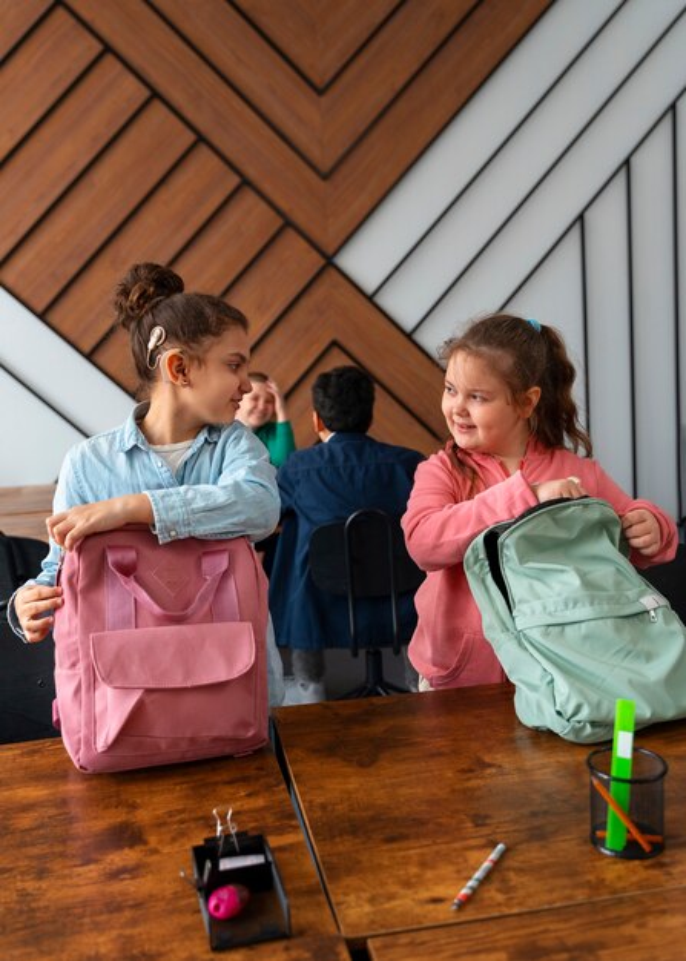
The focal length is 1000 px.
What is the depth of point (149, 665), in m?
1.323
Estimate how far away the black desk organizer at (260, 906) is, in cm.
100.3
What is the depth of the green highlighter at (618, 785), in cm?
108.0
